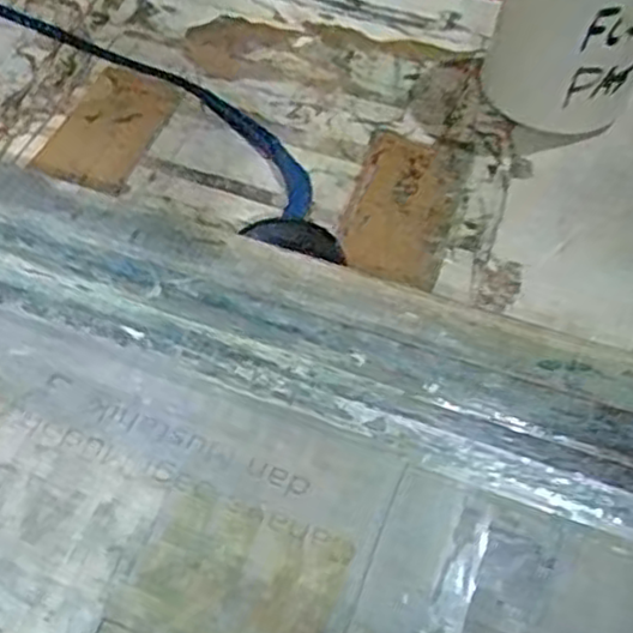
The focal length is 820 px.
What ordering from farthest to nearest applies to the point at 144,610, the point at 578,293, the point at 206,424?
the point at 578,293, the point at 206,424, the point at 144,610

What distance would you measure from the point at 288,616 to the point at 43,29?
0.485m

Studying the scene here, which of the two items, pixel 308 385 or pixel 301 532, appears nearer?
pixel 301 532

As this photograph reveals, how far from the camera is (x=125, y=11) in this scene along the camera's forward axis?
652mm

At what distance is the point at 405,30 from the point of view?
0.674 meters

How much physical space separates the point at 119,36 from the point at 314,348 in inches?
13.52

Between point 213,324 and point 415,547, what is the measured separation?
15.4cm

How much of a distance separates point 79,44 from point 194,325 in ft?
0.977

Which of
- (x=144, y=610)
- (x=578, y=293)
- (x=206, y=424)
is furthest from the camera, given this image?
(x=578, y=293)

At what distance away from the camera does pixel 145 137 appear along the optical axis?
0.562 meters

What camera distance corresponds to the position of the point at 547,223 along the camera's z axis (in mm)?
546

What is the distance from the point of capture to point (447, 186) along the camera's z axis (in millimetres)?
563

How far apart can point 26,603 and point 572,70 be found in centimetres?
45.4

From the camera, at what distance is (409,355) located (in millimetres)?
410

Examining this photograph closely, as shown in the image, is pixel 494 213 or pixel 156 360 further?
pixel 494 213

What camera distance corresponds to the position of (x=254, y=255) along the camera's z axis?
42.9 cm

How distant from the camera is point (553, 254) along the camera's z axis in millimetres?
528

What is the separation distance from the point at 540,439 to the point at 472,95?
11.77 inches

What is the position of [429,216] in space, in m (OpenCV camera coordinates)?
(0.071, -0.063, 0.543)

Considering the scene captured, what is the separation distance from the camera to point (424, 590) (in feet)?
1.221

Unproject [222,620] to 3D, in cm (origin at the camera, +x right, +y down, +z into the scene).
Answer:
(-4.2, 13.5, 35.5)

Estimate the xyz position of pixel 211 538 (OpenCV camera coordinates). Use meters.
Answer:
(-0.049, 0.105, 0.377)

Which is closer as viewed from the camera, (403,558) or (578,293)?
(403,558)
